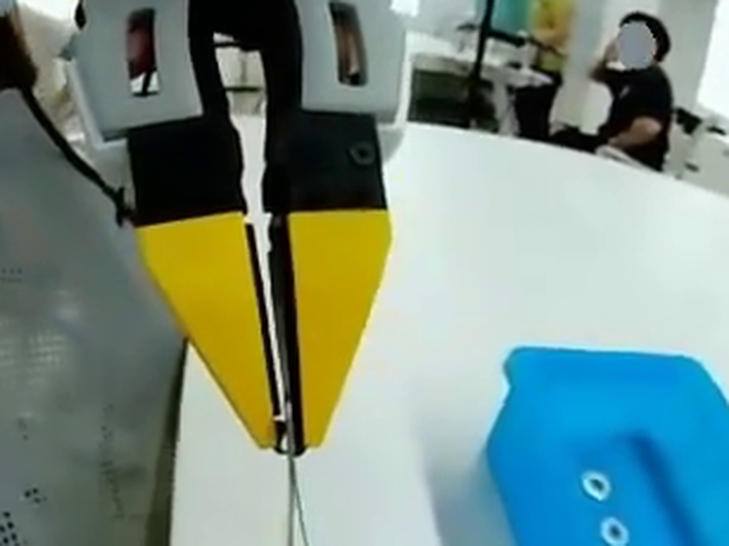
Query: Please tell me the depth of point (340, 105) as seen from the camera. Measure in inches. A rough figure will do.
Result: 4 inches
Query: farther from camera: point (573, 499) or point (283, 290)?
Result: point (573, 499)
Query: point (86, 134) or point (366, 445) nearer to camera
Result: point (86, 134)
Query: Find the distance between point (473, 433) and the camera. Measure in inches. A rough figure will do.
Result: 9 inches
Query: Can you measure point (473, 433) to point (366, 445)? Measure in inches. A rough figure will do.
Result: 2 inches
